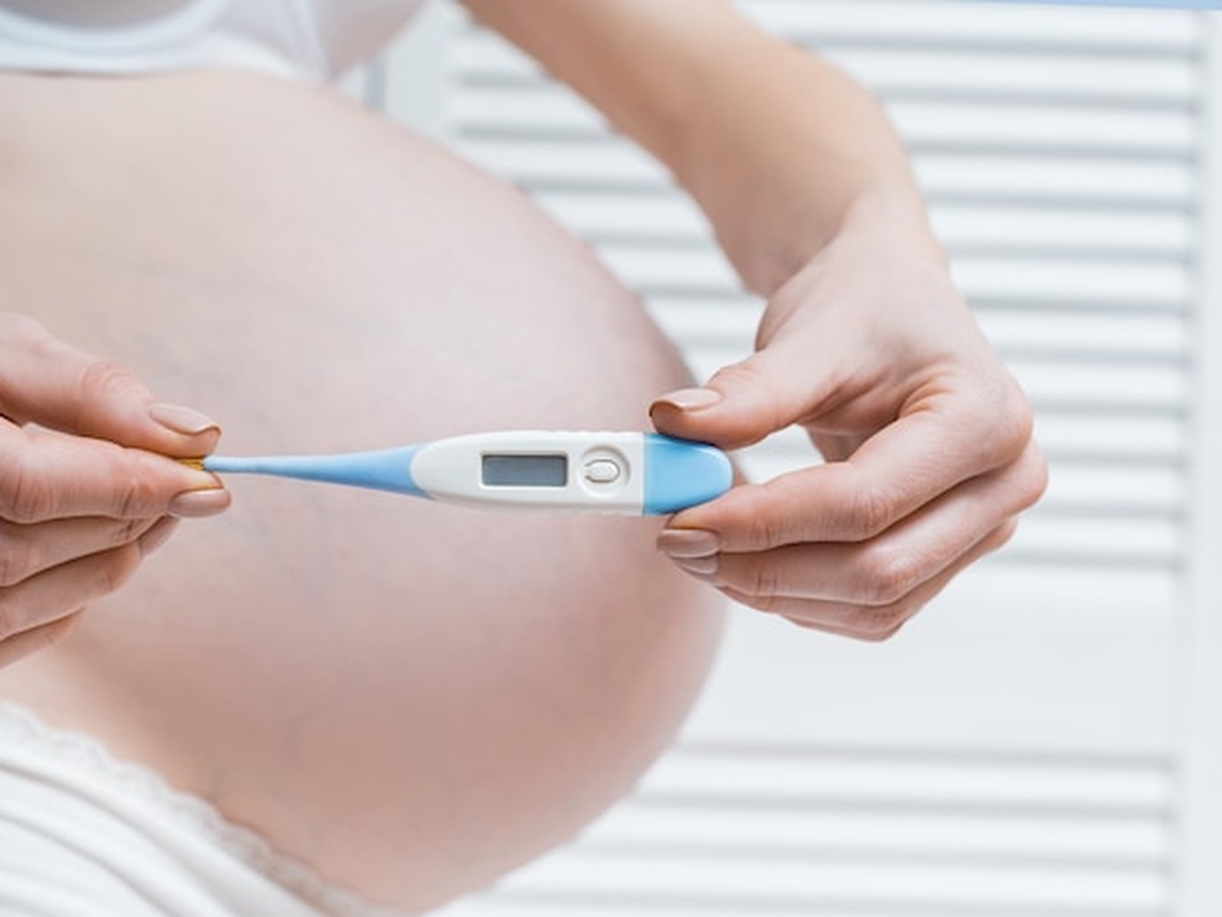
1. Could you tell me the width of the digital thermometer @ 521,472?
0.017 meters
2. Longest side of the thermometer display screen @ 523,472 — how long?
0.019 meters
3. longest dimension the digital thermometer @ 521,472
0.117 meters
